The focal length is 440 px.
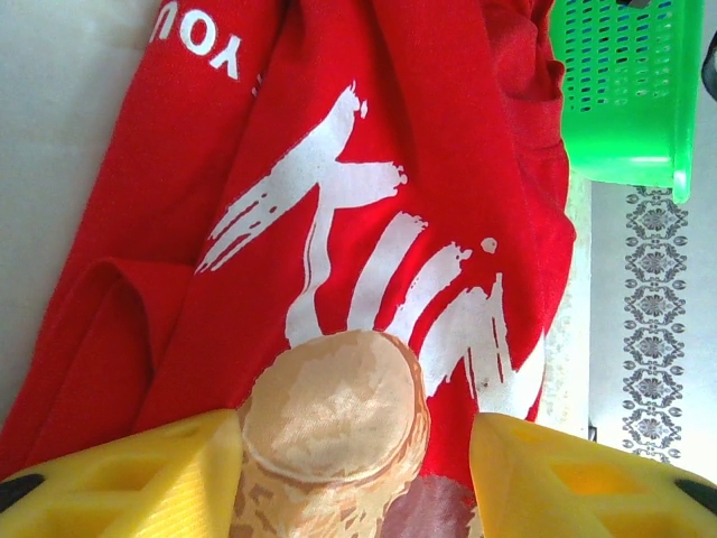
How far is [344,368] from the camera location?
10.8 cm

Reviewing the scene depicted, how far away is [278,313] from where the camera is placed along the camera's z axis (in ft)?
0.315

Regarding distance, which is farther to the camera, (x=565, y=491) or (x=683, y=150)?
(x=683, y=150)

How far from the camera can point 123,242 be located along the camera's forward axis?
0.272 ft

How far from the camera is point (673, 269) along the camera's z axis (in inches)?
23.34

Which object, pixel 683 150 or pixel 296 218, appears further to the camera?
pixel 683 150

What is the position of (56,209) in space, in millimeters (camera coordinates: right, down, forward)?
(-52, -11, 77)

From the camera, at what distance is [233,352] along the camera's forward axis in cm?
8.9

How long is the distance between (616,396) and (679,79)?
0.508m

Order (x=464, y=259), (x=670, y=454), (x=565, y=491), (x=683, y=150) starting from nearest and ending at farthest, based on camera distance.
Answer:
(x=565, y=491)
(x=464, y=259)
(x=683, y=150)
(x=670, y=454)

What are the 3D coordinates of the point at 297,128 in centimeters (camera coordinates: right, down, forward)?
(-1.2, -3.4, 10.2)

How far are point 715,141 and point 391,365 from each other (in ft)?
2.165

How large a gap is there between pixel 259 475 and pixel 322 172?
0.070 metres

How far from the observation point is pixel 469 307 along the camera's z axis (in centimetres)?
14.6

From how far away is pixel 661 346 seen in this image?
1.997 ft

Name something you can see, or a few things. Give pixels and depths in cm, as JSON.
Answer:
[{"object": "t-shirt", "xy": [336, 168], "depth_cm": 11.1}]

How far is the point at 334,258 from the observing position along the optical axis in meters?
0.111

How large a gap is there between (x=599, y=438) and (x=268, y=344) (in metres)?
0.732
